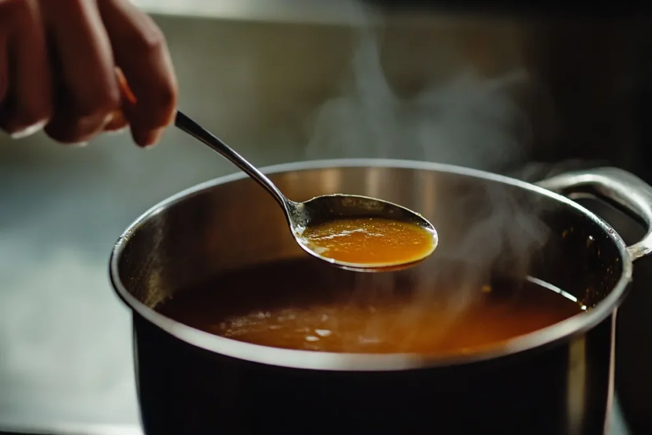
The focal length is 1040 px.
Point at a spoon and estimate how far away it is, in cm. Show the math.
Location: (321, 207)
Edge pixels: (174, 123), (425, 257)
Size in the image = sqrt((425 - 174)**2 + (257 - 123)**2) = 285 px
True size ~ 13.0 cm
Depth = focal length * true size / size in the image = 1040 * 13.0 / 285 = 47.4 cm
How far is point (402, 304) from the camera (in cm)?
47.9
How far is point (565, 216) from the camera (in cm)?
45.6
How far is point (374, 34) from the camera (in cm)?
71.5
